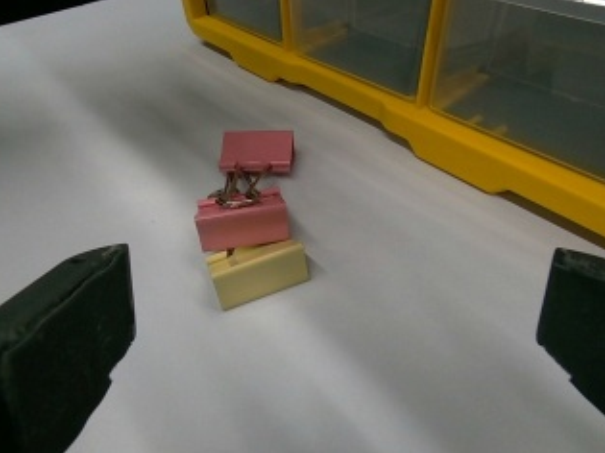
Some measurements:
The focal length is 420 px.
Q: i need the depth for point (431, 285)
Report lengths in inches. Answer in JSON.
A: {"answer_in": 7.3}
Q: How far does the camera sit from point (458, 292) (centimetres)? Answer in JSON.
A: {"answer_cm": 18.3}
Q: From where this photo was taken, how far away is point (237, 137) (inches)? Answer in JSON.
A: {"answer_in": 9.7}
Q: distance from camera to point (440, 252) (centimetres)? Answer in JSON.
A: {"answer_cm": 20.0}
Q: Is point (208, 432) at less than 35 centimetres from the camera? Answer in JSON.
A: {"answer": true}
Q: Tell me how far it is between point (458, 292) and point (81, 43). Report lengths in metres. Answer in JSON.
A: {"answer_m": 0.440}
